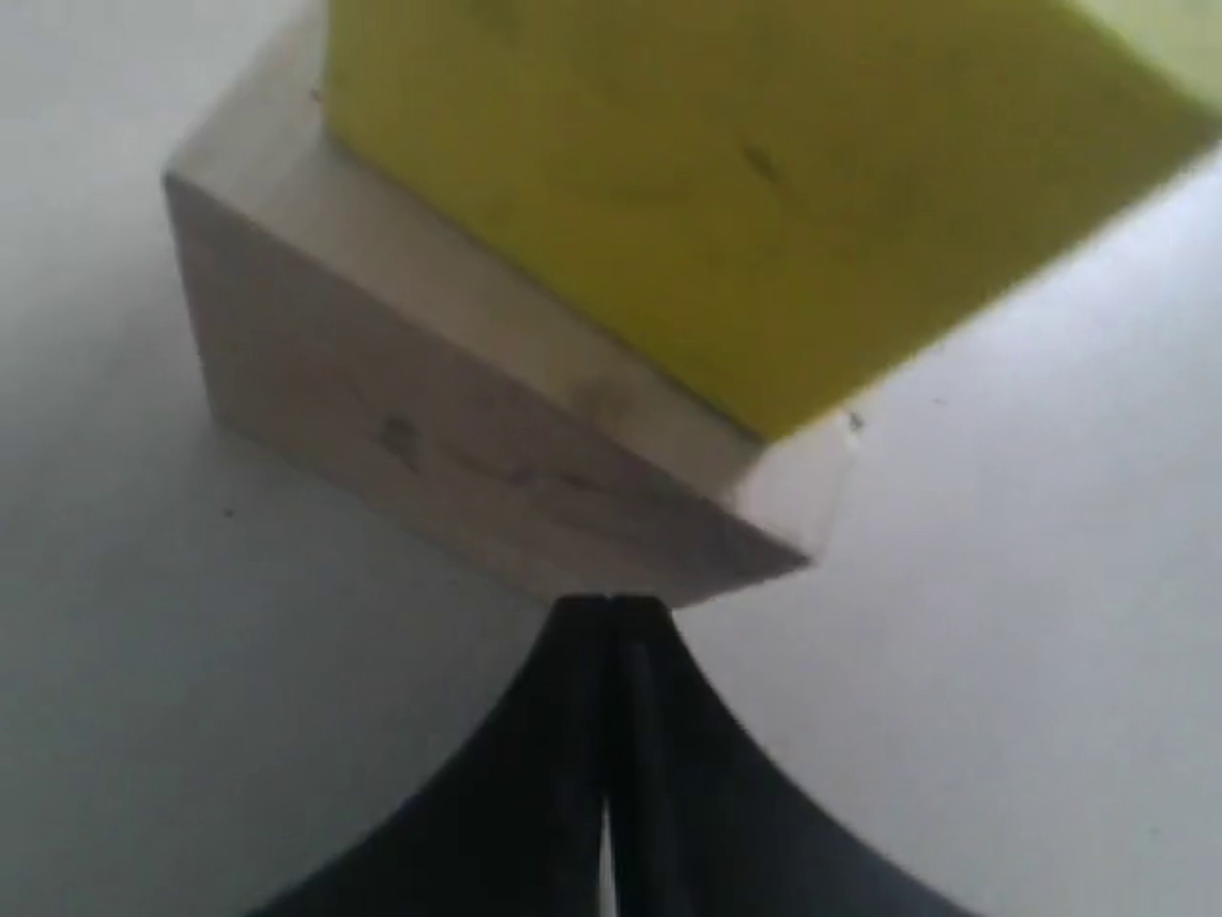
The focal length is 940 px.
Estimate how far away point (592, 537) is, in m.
0.13
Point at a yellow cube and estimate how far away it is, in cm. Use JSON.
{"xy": [774, 190], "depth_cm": 7.6}
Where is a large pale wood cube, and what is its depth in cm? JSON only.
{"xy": [375, 344], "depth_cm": 10.9}
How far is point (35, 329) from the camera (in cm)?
16.1
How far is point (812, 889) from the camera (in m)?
0.06
